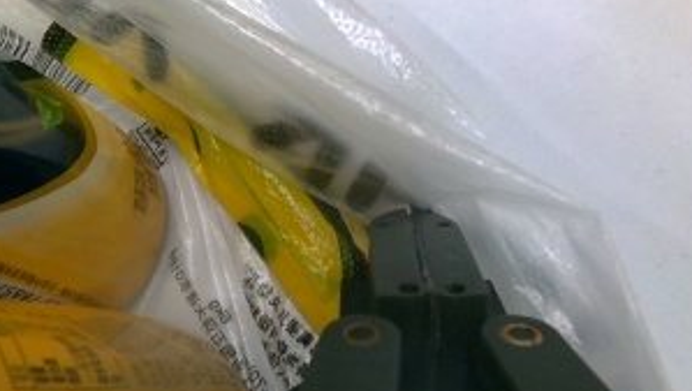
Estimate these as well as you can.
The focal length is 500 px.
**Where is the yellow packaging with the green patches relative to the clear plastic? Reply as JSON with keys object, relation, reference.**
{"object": "yellow packaging", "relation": "partly under", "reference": "clear plastic"}

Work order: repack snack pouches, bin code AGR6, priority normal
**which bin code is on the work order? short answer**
AGR6

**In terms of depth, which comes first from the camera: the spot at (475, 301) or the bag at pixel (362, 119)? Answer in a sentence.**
The nearer one is the spot at (475, 301).

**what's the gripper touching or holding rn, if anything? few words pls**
looks like the clear plastic film

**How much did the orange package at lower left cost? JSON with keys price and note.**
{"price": null, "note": "can't tell the price from the photo"}

